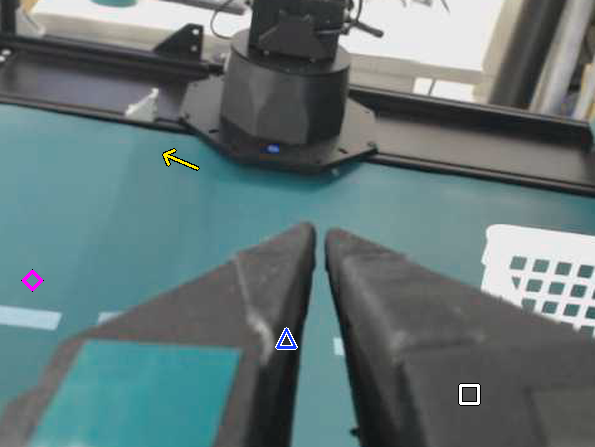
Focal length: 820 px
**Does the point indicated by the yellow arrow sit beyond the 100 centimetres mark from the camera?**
no

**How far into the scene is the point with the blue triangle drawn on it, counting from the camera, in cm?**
about 11.1 centimetres

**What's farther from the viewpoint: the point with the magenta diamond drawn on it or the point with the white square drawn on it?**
the point with the magenta diamond drawn on it

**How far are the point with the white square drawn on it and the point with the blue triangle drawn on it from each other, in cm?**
about 3.7 centimetres

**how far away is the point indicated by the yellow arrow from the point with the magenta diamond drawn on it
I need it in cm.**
about 22.7 centimetres

